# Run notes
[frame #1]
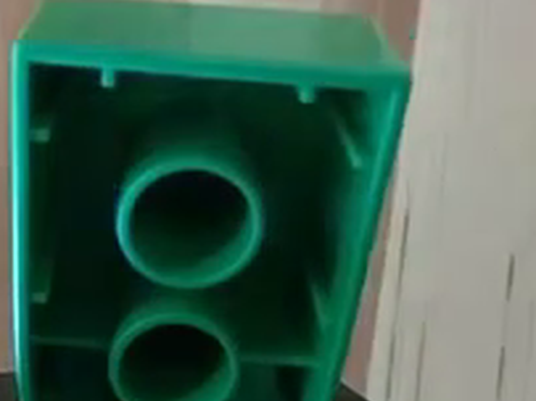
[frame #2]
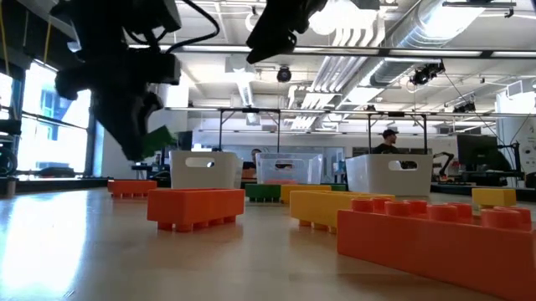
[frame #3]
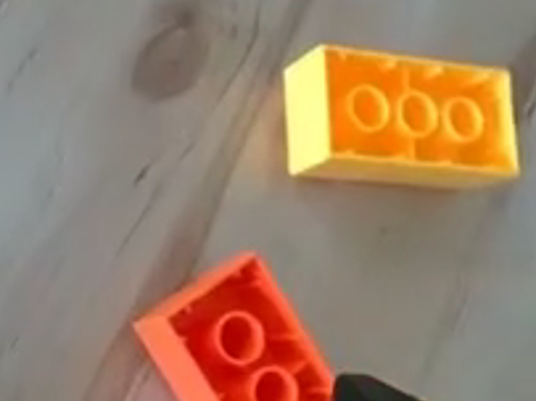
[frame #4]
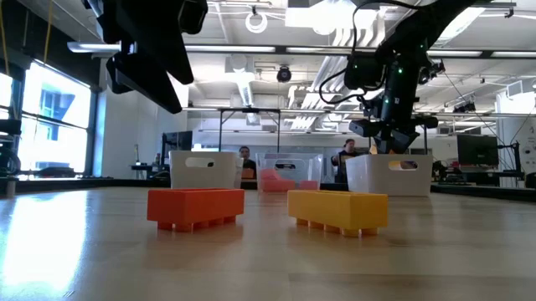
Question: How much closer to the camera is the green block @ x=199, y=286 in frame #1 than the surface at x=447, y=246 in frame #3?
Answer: 8.0 inches

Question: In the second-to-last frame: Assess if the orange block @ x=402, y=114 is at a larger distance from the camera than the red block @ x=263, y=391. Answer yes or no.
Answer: yes

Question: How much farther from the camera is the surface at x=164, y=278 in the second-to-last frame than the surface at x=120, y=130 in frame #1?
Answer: 5.8 inches

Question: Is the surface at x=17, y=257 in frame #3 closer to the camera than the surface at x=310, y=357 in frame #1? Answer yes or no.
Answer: no

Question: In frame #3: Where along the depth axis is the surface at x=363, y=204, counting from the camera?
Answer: 10.5 inches

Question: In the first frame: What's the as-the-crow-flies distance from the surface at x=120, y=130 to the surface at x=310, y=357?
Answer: 1.1 inches

